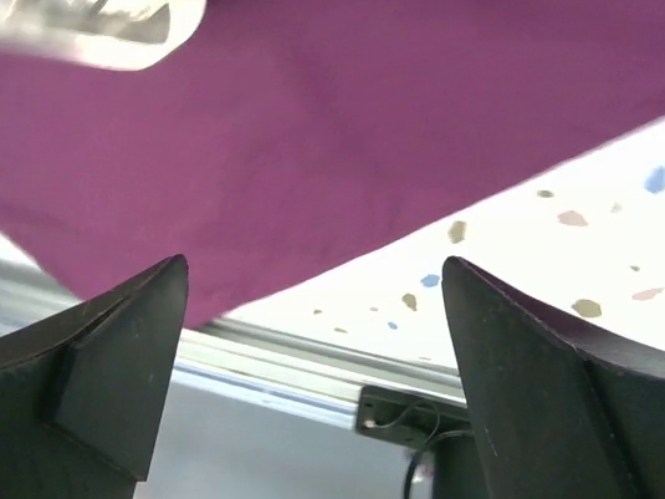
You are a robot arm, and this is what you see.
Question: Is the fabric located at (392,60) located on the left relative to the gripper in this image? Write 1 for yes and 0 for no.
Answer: 0

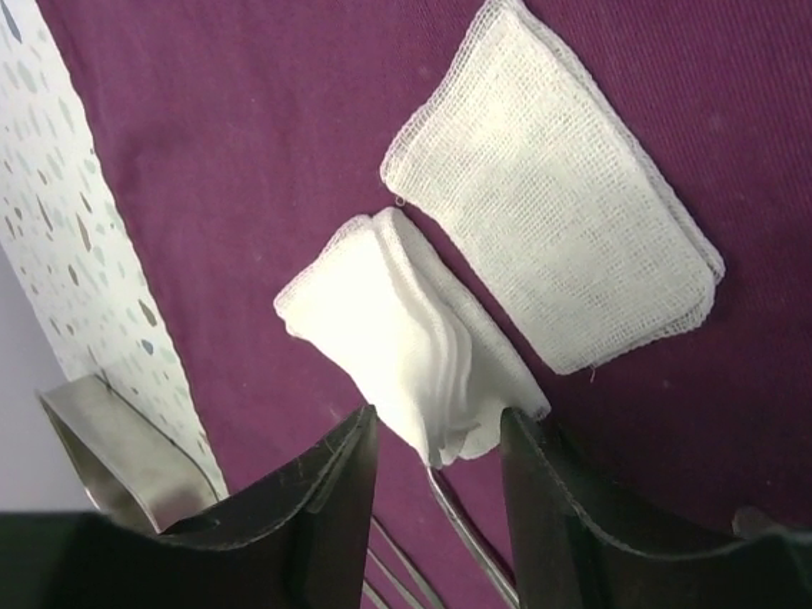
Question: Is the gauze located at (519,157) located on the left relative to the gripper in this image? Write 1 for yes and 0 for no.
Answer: 0

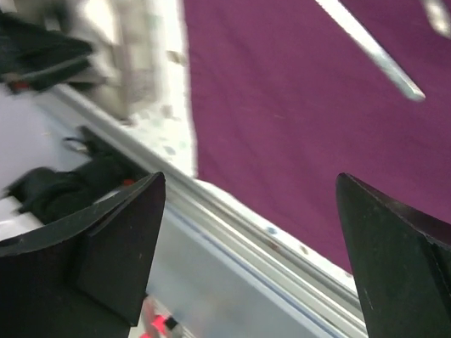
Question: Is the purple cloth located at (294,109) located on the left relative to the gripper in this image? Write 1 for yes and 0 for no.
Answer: 0

